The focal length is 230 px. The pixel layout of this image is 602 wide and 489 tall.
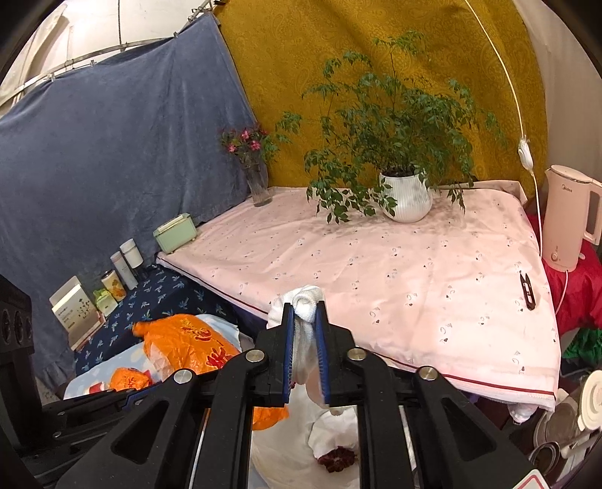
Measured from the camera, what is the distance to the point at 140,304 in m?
0.763

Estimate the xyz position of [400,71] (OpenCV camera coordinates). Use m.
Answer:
(0.298, -0.554, 0.502)

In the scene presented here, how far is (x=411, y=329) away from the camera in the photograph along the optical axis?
12.71 inches

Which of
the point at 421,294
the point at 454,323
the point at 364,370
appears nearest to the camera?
the point at 364,370

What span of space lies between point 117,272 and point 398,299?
1150mm

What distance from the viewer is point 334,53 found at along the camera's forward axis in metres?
0.595

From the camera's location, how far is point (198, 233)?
103.3cm

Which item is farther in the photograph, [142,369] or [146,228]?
[146,228]

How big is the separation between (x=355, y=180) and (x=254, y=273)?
358 millimetres

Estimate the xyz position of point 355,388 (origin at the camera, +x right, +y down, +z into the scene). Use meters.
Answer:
(0.017, 0.044, 0.065)

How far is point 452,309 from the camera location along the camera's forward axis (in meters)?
0.324

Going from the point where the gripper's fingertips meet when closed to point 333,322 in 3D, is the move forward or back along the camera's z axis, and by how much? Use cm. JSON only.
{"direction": "forward", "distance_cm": 25.6}

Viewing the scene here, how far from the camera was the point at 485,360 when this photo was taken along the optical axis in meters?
0.221

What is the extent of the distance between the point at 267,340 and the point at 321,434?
468 mm

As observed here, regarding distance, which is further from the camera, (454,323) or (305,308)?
(454,323)

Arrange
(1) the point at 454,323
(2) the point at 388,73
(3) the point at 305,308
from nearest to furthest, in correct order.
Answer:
(3) the point at 305,308
(1) the point at 454,323
(2) the point at 388,73

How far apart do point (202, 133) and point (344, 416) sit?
50.20 inches

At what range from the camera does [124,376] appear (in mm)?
334

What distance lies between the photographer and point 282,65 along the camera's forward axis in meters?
0.720

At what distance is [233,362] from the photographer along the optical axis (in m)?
0.073

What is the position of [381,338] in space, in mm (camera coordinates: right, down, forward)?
(121, 131, 327)

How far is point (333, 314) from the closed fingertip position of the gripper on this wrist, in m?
0.286

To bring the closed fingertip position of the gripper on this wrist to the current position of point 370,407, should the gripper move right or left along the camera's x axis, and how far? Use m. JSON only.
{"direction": "right", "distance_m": 0.018}

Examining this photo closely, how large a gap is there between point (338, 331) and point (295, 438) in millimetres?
424

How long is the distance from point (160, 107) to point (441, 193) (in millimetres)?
1284

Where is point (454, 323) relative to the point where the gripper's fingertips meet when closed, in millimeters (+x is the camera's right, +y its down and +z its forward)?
(238, 75, 170)

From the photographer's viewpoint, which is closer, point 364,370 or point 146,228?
point 364,370
